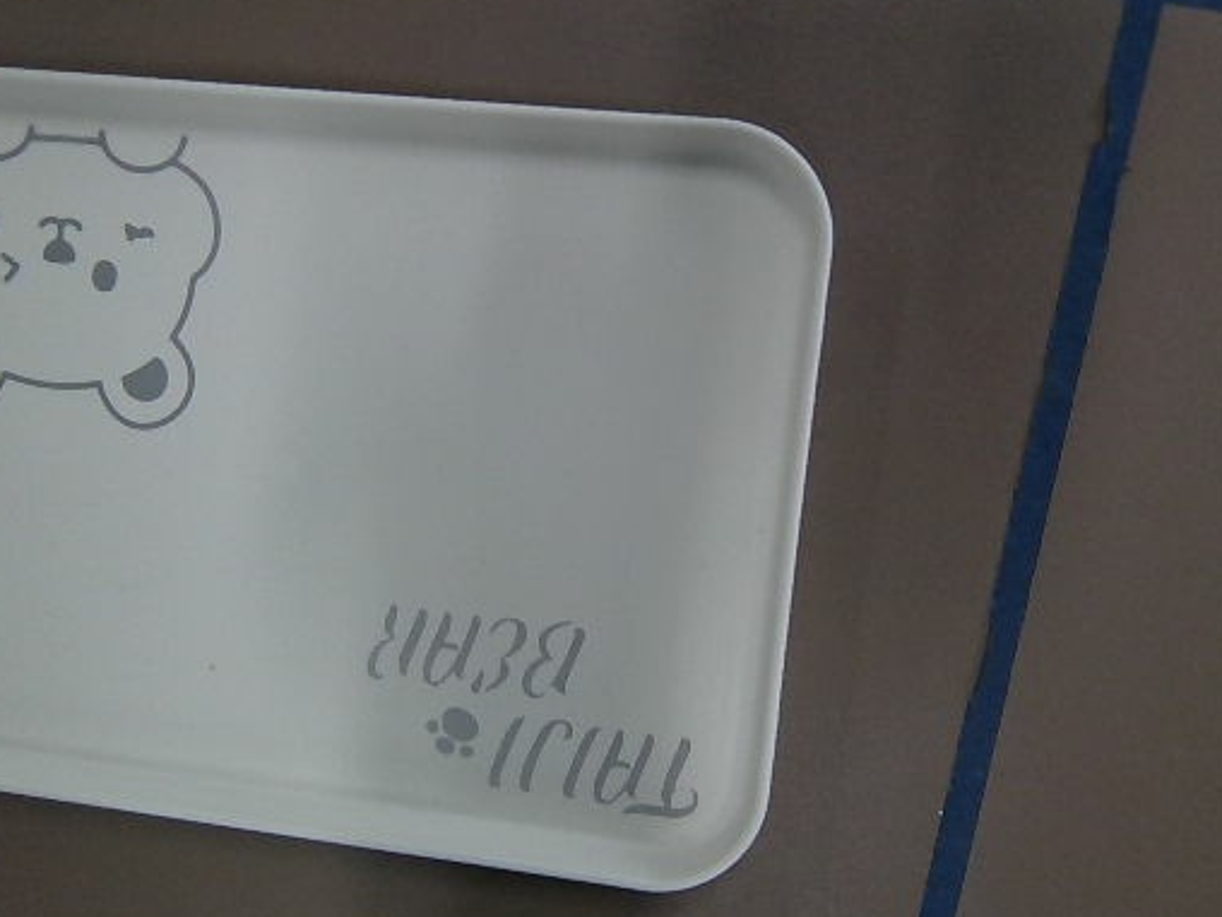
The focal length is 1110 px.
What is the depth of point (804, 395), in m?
0.317
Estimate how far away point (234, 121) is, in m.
0.335
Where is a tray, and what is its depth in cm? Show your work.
Position in the image: (306, 463)
Endpoints: (273, 831), (334, 95)
Apparent size = sqrt((334 - 273)^2 + (831 - 95)^2) = 739 px
Real size ≈ 22.4 cm
Distance from the camera = focal length * real size / apparent size = 1110 * 22.4 / 739 = 33.6 cm
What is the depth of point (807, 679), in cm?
32.7
